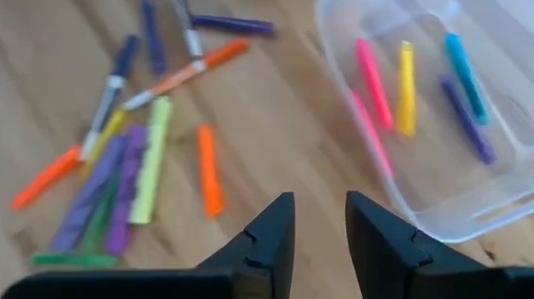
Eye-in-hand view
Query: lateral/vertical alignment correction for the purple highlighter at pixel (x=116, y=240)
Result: Before approaching the purple highlighter at pixel (x=116, y=240), the arm must first move 17.3 cm to the left and 11.9 cm down.
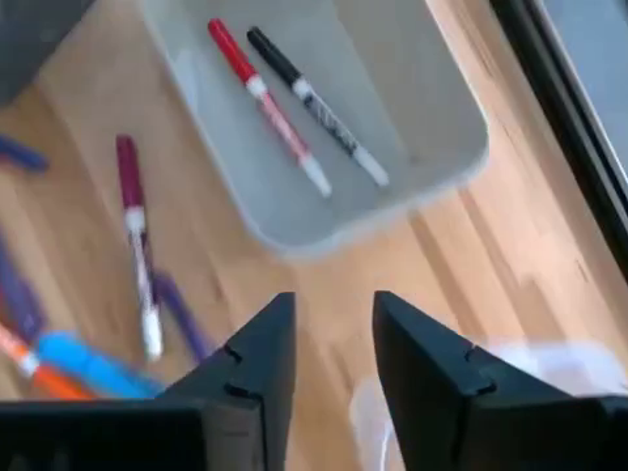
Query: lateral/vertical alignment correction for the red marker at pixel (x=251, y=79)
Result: Before approaching the red marker at pixel (x=251, y=79), the arm must first move 4.1 cm to the left and 5.4 cm up.
